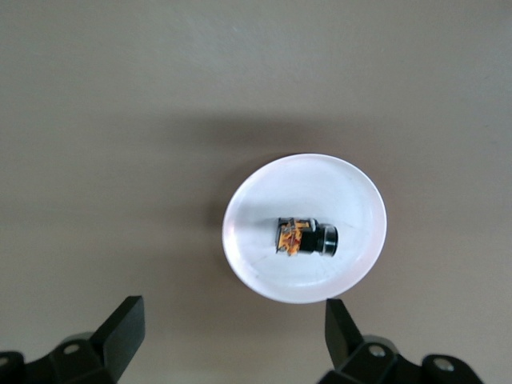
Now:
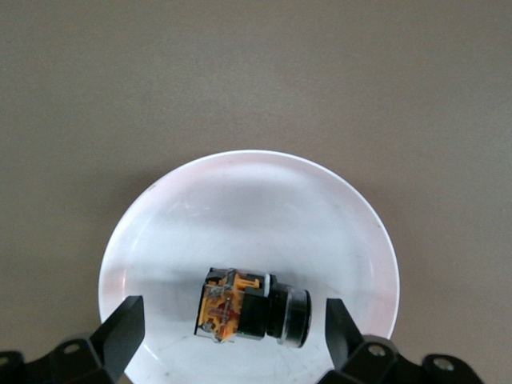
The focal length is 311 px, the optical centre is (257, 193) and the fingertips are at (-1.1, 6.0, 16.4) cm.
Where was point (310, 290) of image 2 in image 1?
[336, 227]
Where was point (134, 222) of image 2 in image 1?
[240, 193]
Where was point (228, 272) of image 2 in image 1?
[289, 219]
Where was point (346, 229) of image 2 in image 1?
[356, 191]
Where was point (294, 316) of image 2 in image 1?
[329, 241]
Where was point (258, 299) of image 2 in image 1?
[309, 233]
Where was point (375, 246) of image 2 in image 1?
[373, 200]
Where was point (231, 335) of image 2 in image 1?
[295, 252]
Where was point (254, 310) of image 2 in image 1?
[307, 238]
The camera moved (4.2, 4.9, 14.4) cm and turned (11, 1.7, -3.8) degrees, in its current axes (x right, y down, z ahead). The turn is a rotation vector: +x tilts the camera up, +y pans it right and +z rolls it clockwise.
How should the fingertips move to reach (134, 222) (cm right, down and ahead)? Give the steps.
Same point in image 1: (240, 193)
Lens distortion: small
Without the rotation = (240, 193) rotated by (-11, -1.7, 3.8) degrees = (228, 252)
Parallax in x = 228 − 134 = 94 px
Pixels from centre = 228 − 257 = -29 px
Depth = (focal length × move right − pixels from centre × move ahead) ÷ parallax = (311 × 4.2 − (-29) × 14.4) ÷ 94 = (1306.2 − (-417.6)) ÷ 94 = 1723.8 ÷ 94 = 18.3 cm
Right of the camera = (x − centre x) × depth ÷ focal length = (134 − 257) × 18.3 ÷ 311 = -7.2 cm
Down from the camera = (y − centre y) × depth ÷ focal length = (222 − 193) × 18.3 ÷ 311 = 1.7 cm
Offset = (right, down, depth) − fingertips = (-7.2, 1.7, 18.3) − (-1.1, 6.0, 16.4) = (-6.1, -4.3, 1.9) cm
Between the fingers? no
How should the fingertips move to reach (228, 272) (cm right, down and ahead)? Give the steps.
Same point in image 1: (289, 219)
Lens distortion: small
Without the rotation = (289, 219) rotated by (-11, -1.7, 3.8) degrees = (277, 283)
Parallax in x = 277 − 228 = 49 px
Pixels from centre = 277 − 257 = 20 px
Depth = (focal length × move right − pixels from centre × move ahead) ÷ parallax = (311 × 4.2 − 20 × 14.4) ÷ 49 = (1306.2 − 288) ÷ 49 = 1018.2 ÷ 49 = 20.8 cm
Right of the camera = (x − centre x) × depth ÷ focal length = (228 − 257) × 20.8 ÷ 311 = -1.9 cm
Down from the camera = (y − centre y) × depth ÷ focal length = (272 − 193) × 20.8 ÷ 311 = 5.3 cm
Offset = (right, down, depth) − fingertips = (-1.9, 5.3, 20.8) − (-1.1, 6.0, 16.4) = (-0.8, -0.7, 4.4) cm
Between the fingers? no
